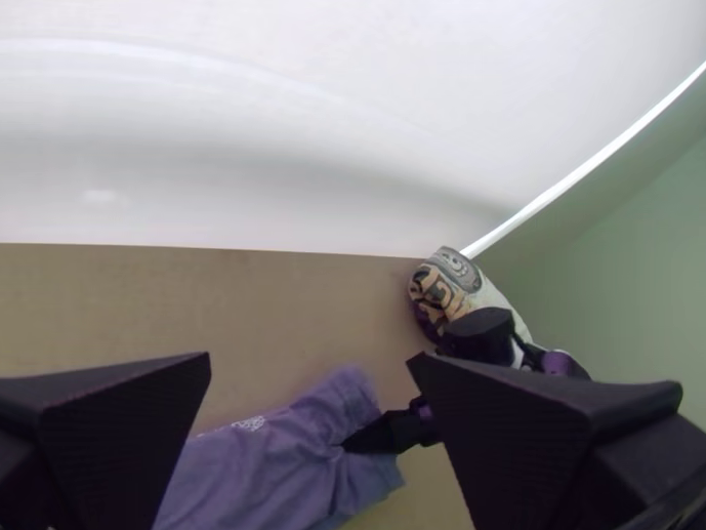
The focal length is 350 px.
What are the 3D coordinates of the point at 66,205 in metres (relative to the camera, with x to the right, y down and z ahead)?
(-0.349, -0.077, 0.325)

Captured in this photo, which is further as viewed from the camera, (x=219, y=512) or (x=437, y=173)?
(x=437, y=173)

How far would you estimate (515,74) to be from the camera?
1.437ft

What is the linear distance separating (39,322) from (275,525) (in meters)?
0.332

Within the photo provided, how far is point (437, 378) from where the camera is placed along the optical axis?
0.331 ft

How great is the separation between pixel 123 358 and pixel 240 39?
0.343m

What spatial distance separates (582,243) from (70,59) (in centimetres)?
203.6

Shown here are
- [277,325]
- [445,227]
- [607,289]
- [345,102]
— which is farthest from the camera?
[607,289]

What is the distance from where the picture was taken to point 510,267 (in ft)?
5.569

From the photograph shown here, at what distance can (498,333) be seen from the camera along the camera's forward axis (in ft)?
1.064

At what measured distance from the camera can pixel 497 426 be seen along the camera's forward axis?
0.228 ft

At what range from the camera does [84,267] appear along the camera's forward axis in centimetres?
32.2

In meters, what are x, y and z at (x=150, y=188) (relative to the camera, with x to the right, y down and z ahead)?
(-0.249, -0.098, 0.379)

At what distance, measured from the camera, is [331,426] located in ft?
1.258

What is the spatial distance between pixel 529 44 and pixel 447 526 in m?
0.726

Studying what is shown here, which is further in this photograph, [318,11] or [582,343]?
[582,343]

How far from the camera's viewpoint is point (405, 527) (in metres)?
0.394

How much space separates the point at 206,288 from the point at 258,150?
0.607 ft

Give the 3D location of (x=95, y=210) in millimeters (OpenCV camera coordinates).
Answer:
(-322, -72, 357)

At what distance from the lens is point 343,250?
62.6 centimetres

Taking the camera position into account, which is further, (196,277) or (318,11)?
(196,277)

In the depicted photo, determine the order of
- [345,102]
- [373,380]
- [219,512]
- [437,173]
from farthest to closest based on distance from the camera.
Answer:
[437,173]
[373,380]
[345,102]
[219,512]

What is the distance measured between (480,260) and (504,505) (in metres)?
1.201
